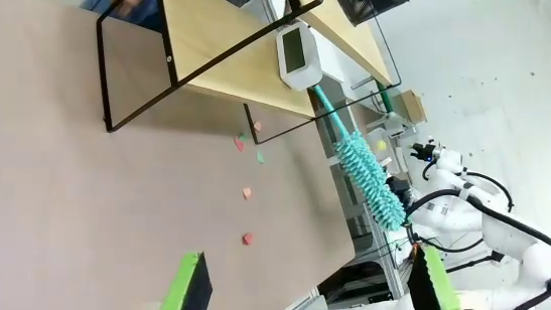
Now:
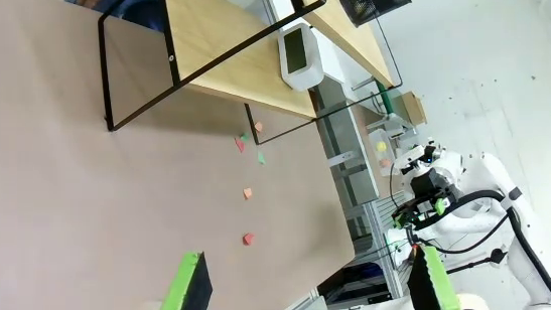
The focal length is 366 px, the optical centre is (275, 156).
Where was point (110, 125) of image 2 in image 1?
[109, 126]
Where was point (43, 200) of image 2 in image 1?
[43, 202]
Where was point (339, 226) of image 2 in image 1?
[339, 226]
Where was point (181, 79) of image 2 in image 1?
[179, 79]
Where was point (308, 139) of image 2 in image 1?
[308, 138]
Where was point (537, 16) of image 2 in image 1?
[536, 14]
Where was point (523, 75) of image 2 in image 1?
[522, 73]
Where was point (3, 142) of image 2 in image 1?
[2, 144]
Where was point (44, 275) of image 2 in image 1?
[44, 276]
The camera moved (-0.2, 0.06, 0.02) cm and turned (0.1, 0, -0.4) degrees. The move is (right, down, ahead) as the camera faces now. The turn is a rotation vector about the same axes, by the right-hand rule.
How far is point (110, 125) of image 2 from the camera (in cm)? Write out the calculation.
Same point in image 1: (109, 126)
Lens distortion: too large to triangulate
Depth ~ 50.7 cm
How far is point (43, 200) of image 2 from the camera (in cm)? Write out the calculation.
Same point in image 1: (43, 202)
Lens distortion: too large to triangulate
Depth ~ 38.3 cm
